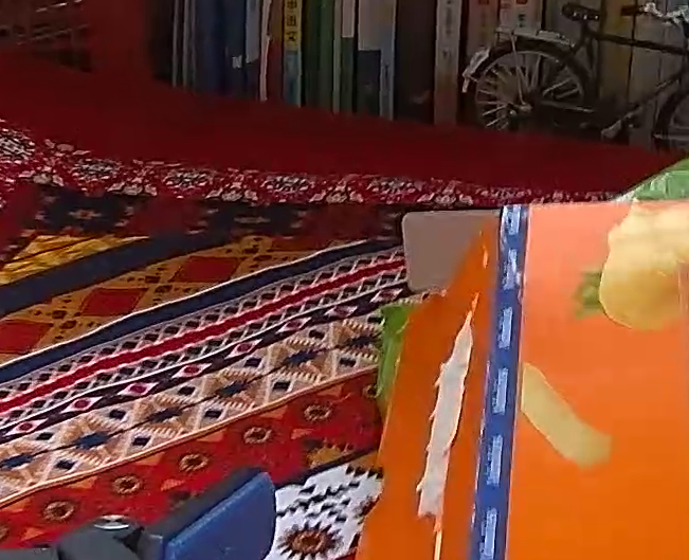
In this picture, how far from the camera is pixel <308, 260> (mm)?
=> 353 millimeters.
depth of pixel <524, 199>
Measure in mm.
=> 386 millimeters.
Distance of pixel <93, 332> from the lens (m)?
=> 0.315 meters.
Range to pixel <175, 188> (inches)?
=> 16.2 inches.
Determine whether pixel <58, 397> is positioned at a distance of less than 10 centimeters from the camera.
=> No.
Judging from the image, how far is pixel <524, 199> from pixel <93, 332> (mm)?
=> 214 millimeters.
